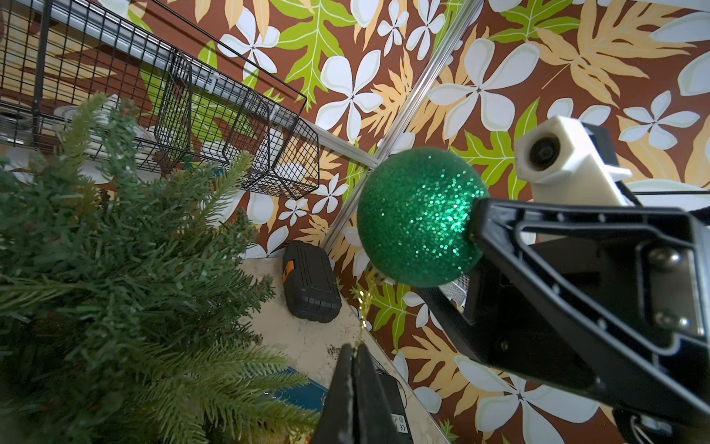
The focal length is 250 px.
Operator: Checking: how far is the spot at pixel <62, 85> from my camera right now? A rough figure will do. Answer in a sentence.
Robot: The spot at pixel <62, 85> has a depth from the camera of 0.32 meters.
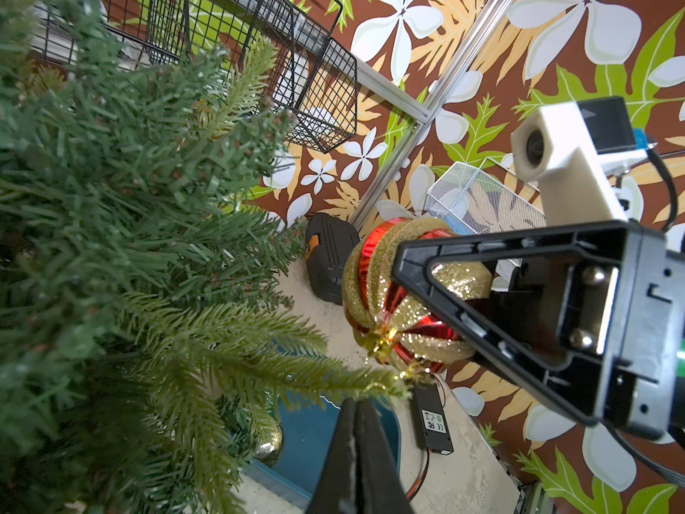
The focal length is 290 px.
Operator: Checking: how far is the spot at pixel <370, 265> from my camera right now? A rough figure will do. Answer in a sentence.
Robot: The spot at pixel <370, 265> has a depth from the camera of 0.13 meters.
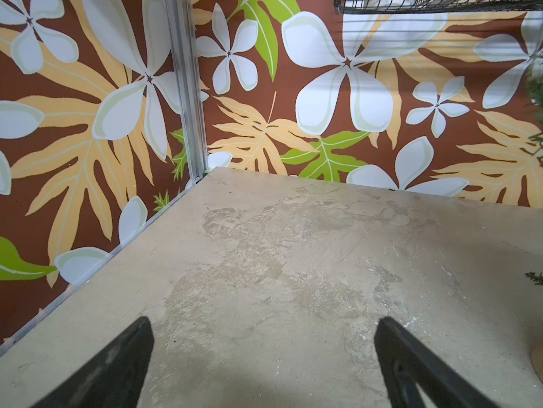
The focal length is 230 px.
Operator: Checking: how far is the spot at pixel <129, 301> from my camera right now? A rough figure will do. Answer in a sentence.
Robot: The spot at pixel <129, 301> has a depth from the camera of 0.25 meters.
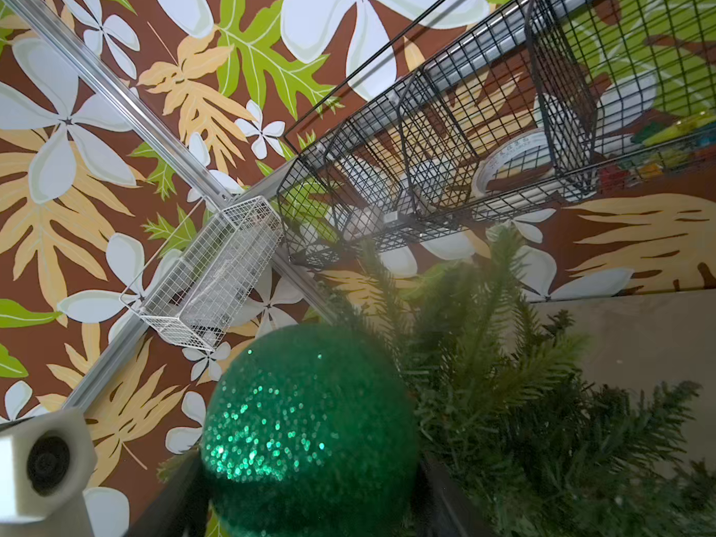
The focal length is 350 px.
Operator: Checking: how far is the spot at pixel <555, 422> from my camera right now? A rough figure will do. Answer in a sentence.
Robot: The spot at pixel <555, 422> has a depth from the camera of 0.23 meters.
